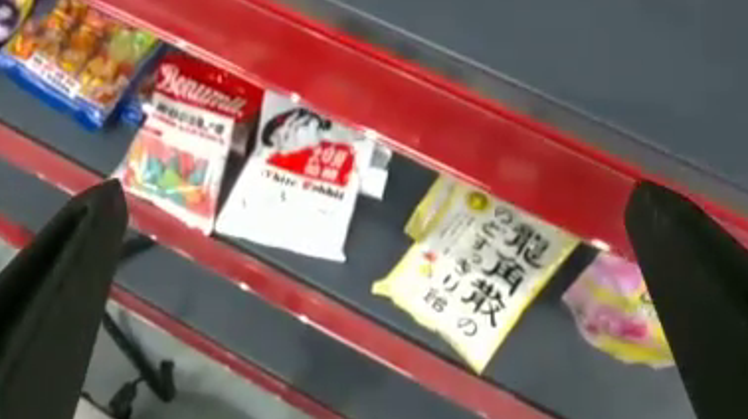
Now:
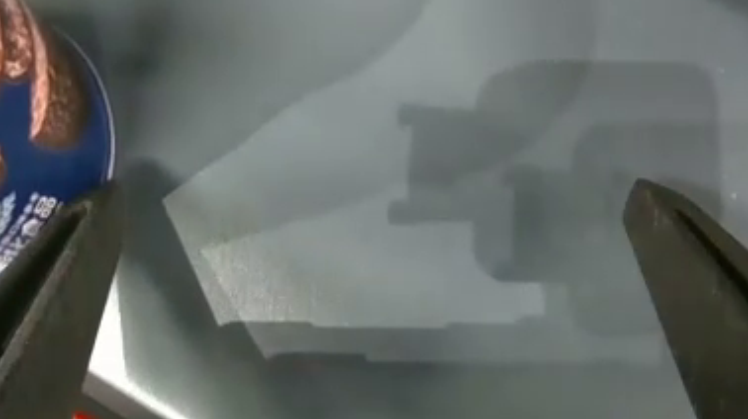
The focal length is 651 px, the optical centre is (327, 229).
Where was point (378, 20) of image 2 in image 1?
out of view
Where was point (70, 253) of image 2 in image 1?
on the gripper
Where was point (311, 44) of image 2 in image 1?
out of view
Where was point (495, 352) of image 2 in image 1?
out of view
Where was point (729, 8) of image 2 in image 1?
out of view
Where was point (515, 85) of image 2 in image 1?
out of view
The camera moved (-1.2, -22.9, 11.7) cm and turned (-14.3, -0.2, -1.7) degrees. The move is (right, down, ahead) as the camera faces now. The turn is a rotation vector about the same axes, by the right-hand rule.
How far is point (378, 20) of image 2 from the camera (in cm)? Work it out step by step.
Same point in image 1: out of view, so can't triangulate
Estimated depth ≈ 13.9 cm
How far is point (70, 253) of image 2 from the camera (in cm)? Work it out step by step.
Same point in image 1: it moves with the camera, so can't triangulate
Estimated depth ≈ 10.2 cm
